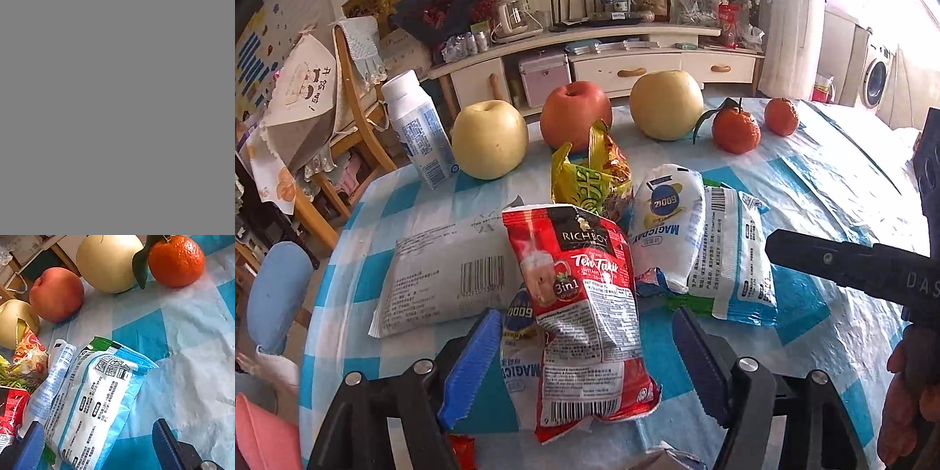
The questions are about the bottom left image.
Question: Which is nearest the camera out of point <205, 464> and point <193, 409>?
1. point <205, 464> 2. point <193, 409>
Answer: 1.

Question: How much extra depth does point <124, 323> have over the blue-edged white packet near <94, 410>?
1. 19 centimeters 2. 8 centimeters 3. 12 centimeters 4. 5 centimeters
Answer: 2.

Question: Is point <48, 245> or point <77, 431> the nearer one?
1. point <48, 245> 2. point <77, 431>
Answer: 2.

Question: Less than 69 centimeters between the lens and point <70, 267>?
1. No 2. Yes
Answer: 1.

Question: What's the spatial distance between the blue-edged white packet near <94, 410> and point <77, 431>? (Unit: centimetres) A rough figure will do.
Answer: 2 centimeters

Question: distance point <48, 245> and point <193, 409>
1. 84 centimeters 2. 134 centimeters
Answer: 2.

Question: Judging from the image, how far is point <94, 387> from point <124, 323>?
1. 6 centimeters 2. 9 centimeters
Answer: 2.

